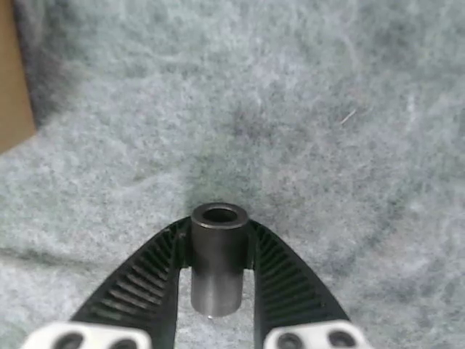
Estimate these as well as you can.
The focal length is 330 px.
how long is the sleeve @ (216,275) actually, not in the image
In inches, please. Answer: ~1.5in
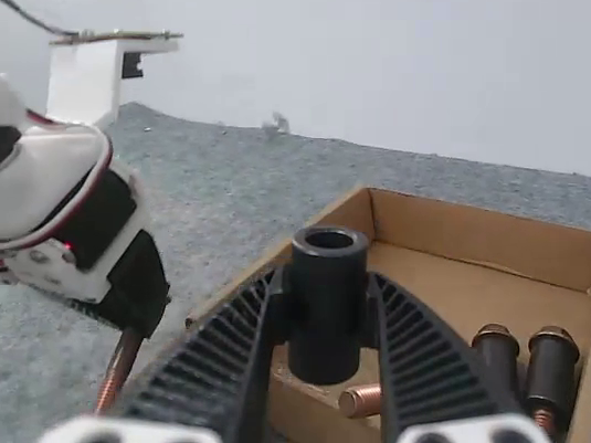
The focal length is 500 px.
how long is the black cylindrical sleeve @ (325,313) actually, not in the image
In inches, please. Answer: ~1.4in
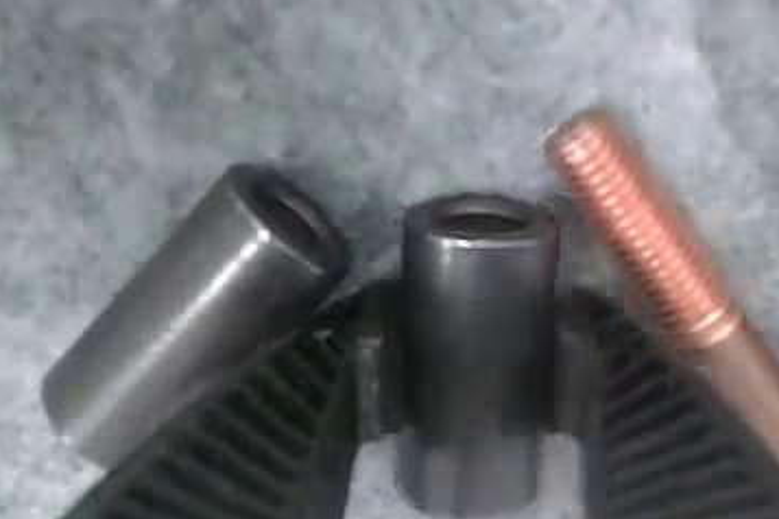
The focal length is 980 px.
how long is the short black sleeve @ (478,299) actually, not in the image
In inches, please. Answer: ~1.5in
